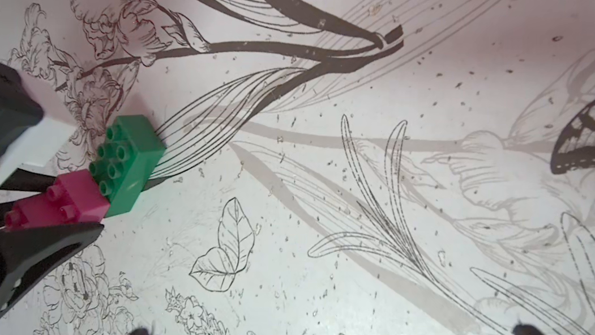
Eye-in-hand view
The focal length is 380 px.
Would a 80 millimetres gap between the fingers be too small for the green brick at 127,157?
[A] Yes
[B] No
Answer: B
Should the green brick at 127,157 be slid right or left to be centred horizontally, assuming the camera doesn't move?
[A] right
[B] left
Answer: A
